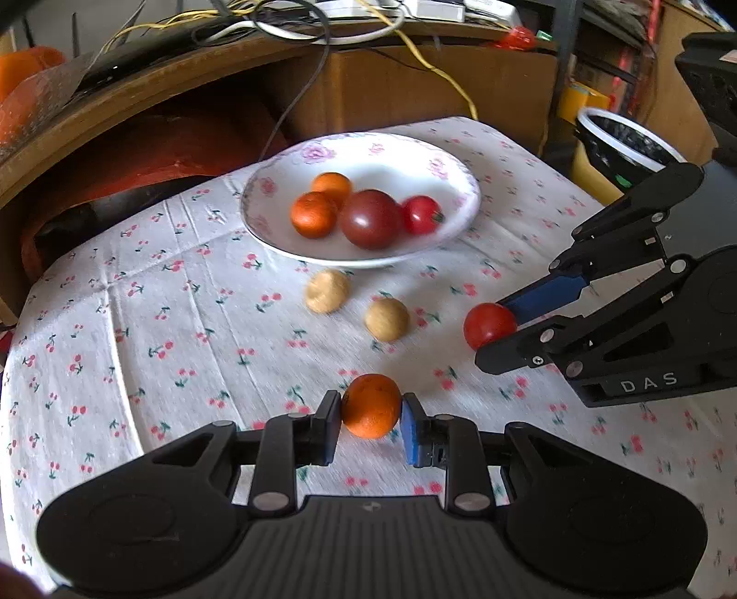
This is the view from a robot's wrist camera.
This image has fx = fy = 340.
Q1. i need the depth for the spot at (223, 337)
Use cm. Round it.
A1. 20 centimetres.

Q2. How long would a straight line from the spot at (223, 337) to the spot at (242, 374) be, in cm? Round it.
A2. 3 centimetres.

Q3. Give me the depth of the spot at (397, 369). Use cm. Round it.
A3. 19 centimetres.

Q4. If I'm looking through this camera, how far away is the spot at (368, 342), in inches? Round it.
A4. 8 inches.

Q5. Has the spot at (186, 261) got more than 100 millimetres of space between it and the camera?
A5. Yes.

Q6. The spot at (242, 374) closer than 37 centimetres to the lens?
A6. Yes.

